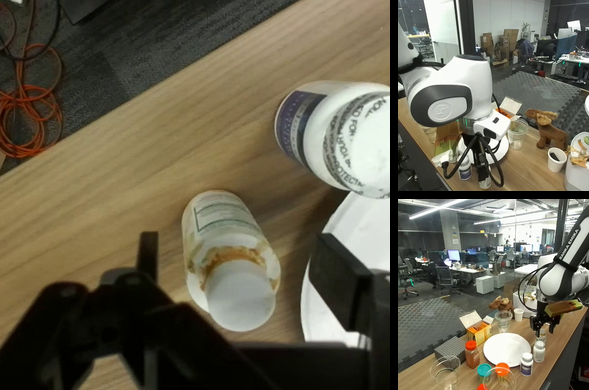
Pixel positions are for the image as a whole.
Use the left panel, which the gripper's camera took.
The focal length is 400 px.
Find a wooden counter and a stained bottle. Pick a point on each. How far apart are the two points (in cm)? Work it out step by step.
Wooden counter: at (30, 262), depth ≈ 26.2 cm
Stained bottle: at (229, 262), depth ≈ 16.3 cm
Offset in the image plane ≈ 11.5 cm
Depth offset = 26.2 - 16.3 = 9.9 cm
Straight-line distance = √(offset in the image plane² + depth offset²) = √(11.5² + 9.9²) = 15.2 cm
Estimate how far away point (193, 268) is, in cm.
17.7
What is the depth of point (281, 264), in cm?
25.8
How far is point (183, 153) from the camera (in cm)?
23.8
